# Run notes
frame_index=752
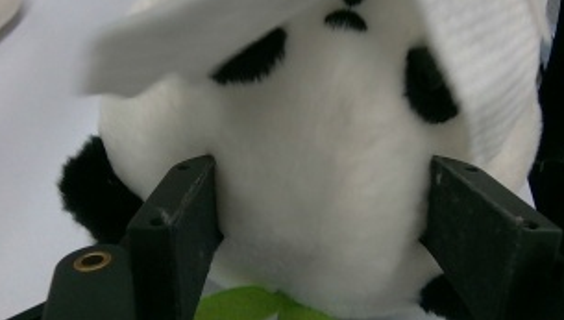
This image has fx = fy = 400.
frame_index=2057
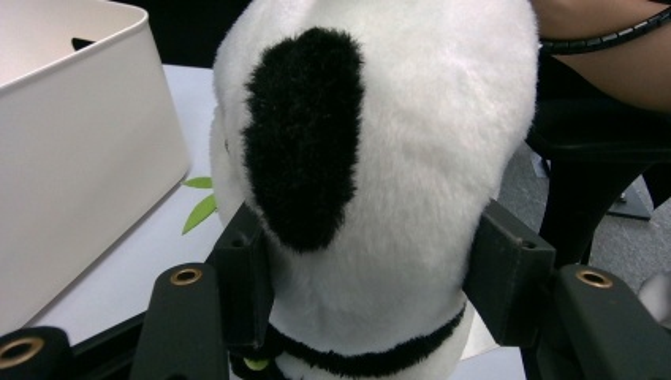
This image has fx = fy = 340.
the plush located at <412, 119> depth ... 0.075 m
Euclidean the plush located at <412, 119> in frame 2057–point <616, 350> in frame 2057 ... 0.052 m
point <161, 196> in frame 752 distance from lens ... 0.079 m
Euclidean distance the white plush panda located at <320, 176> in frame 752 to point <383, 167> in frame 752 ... 0.019 m
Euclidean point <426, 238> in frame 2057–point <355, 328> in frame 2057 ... 0.043 m
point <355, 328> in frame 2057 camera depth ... 0.104 m
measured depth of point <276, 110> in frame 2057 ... 0.078 m
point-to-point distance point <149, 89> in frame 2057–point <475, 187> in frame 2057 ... 0.265 m
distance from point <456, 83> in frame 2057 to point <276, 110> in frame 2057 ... 0.041 m
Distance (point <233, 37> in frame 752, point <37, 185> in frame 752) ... 0.148 m
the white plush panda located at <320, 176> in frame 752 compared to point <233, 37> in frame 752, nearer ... point <233, 37> in frame 752
